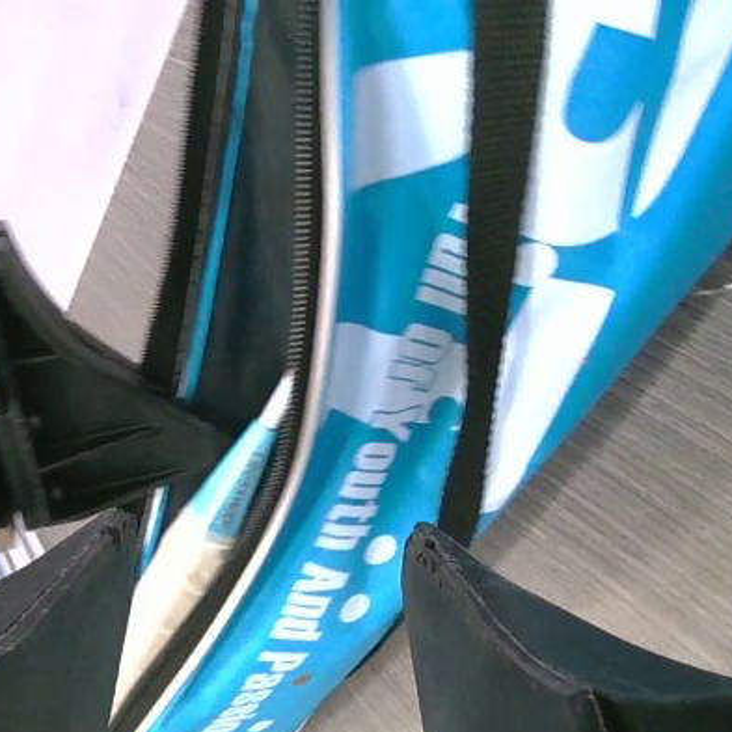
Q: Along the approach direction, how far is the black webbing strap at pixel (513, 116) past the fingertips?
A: Approx. 9.4 centimeters
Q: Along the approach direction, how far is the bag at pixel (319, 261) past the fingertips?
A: Approx. 7.3 centimeters
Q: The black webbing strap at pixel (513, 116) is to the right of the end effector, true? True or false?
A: True
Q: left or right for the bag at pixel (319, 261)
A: Right
